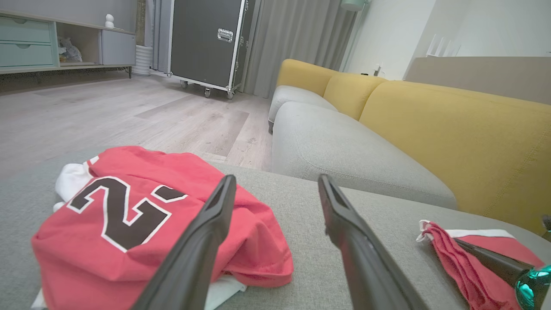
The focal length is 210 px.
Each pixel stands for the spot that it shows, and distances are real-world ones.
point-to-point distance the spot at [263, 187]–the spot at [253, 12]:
3.3 m
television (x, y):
not in view
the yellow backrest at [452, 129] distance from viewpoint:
0.8 m
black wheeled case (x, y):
[206, 43]
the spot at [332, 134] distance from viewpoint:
0.8 m
